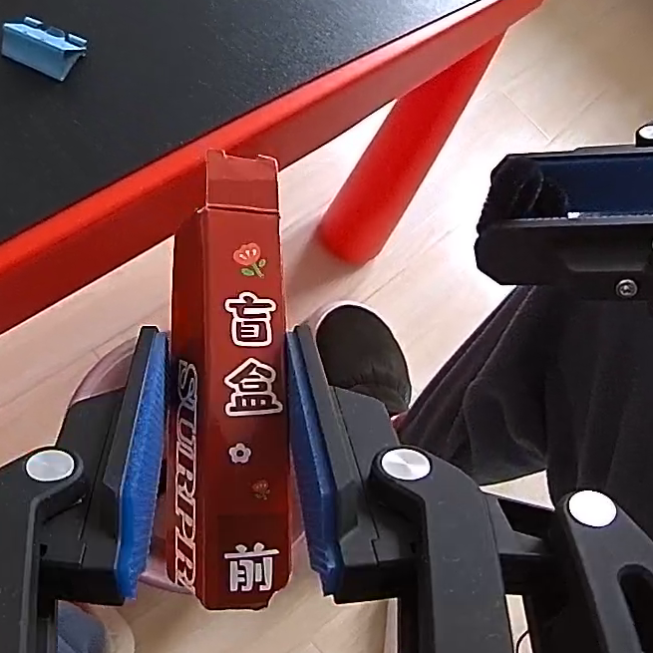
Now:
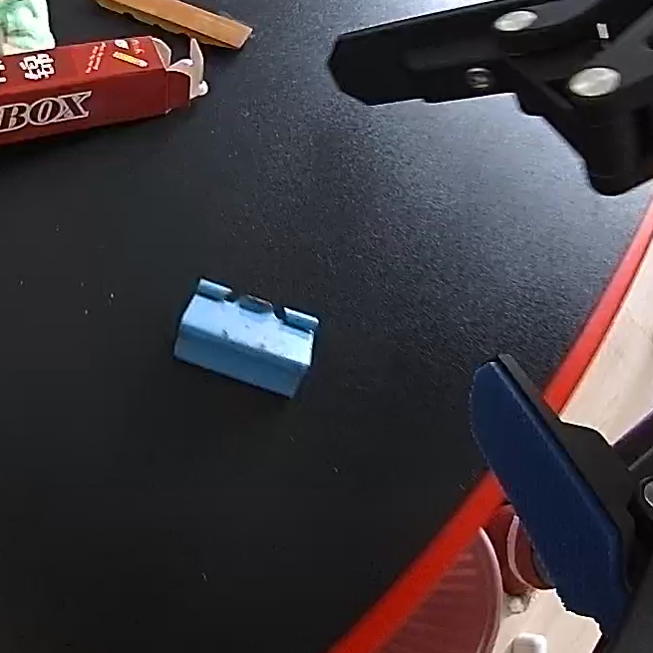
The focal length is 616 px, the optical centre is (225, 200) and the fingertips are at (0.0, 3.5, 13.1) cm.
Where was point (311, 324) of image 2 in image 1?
[82, 43]
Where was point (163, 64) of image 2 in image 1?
out of view
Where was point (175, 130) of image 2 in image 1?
out of view
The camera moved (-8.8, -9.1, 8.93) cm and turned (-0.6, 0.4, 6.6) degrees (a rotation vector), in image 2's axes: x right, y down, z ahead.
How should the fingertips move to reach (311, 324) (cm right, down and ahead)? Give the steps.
Same point in image 1: (82, 43)
Lens distortion: small
Corrected for the turn = (82, 43) rotated by (0.6, -0.4, -6.6) degrees = (60, 54)
Shift in y = 54 − 324 = -270 px
Pixels from centre = 54 − 200 = -146 px
Depth = (focal length × move down − pixels from centre × move ahead) ÷ shift = (616 × (-9.1) − (-146) × 8.93) ÷ (-270) = (-5605.6 − (-1303.78)) ÷ (-270) = -4301.82 ÷ (-270) = 15.9 cm
Right of the camera = (x − centre x) × depth ÷ focal length = (311 − 225) × 15.9 ÷ 616 = 2.2 cm
Down from the camera = (y − centre y) × depth ÷ focal length = (324 − 200) × 15.9 ÷ 616 = 3.2 cm
From the fingertips = (right, down, depth) − fingertips = (2.2, 3.2, 15.9) − (0.0, 3.5, 13.1) = (2.2, -0.3, 2.8) cm
Would closing now pinch that exact spot? no
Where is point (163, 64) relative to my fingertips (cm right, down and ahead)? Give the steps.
Same point in image 1: out of view, so can't triangulate
Depth ≈ 18.6 cm
Right of the camera = (x − centre x) × depth ÷ focal length = (163 − 225) × 18.6 ÷ 616 = -1.9 cm
Down from the camera = (y − centre y) × depth ÷ focal length = (64 − 200) × 18.6 ÷ 616 = -4.1 cm
From the fingertips = (right, down, depth) − fingertips = (-1.9, -4.1, 18.6) − (0.0, 3.5, 13.1) = (-1.9, -7.6, 5.5) cm
Would closing now pinch that exact spot? no
